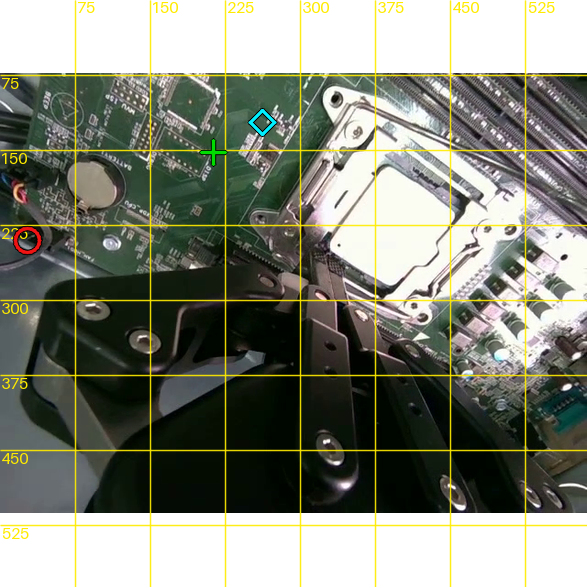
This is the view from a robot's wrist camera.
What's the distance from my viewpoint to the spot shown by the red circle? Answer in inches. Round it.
6

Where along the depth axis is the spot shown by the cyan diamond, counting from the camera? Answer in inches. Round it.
5

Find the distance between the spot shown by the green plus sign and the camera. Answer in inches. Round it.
6

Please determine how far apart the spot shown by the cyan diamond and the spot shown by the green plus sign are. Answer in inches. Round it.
1

